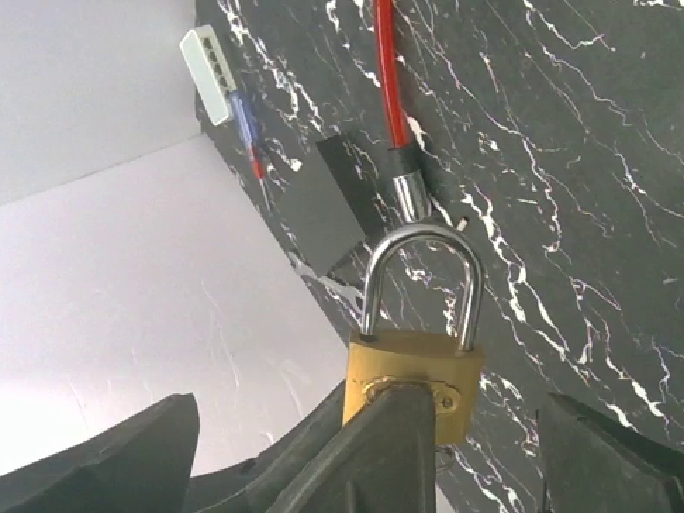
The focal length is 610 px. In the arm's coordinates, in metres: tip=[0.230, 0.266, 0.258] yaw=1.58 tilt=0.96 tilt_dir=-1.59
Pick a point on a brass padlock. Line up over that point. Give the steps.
Brass padlock: at (435, 360)
Where the gripper would land: (428, 354)
Offset right in the image ≈ 0.002 m
Offset up in the image ≈ -0.002 m
Image right, in the arm's axes = (cos(yaw), sin(yaw)) = (cos(1.58), sin(1.58)) = (-0.009, 1.000)
Image up, in the arm's axes = (-sin(yaw), cos(yaw)) = (-1.000, -0.009)
Move = offset right * image right + offset up * image up = 0.002 * (-0.009, 1.000) + (-0.002) * (-1.000, -0.009) = (0.002, 0.002) m
New position = tip + move = (0.230, 0.266) + (0.002, 0.002) = (0.232, 0.268) m
Length of the move = sqrt(0.002^2 + 0.002^2) = 0.003 m
Lined up before moving (within 0.02 m)? 0.003 < 0.02, so yes
